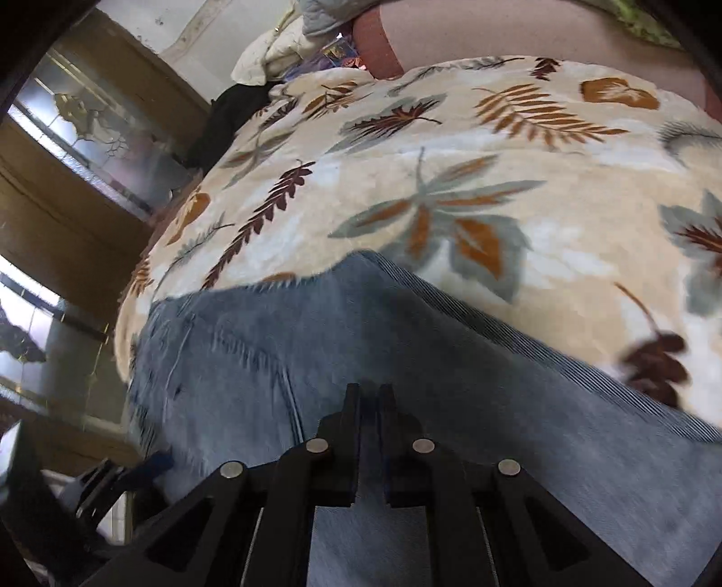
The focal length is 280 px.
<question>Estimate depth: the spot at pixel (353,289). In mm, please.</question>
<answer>Roughly 156 millimeters.</answer>
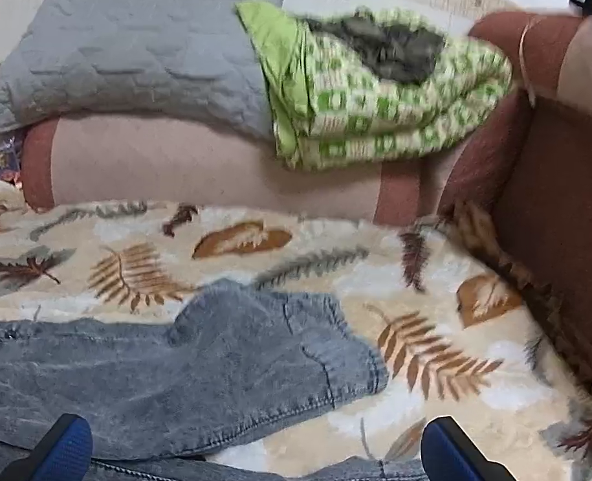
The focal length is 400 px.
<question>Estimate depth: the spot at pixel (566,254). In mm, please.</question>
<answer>Roughly 547 millimeters.</answer>
